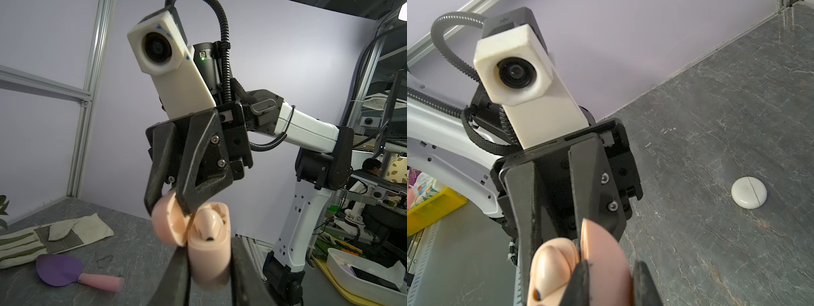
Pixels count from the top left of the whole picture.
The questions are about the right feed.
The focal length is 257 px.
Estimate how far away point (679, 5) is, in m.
0.647
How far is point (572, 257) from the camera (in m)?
0.104
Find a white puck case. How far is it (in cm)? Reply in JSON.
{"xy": [749, 192], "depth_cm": 40.3}
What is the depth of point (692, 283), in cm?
38.5
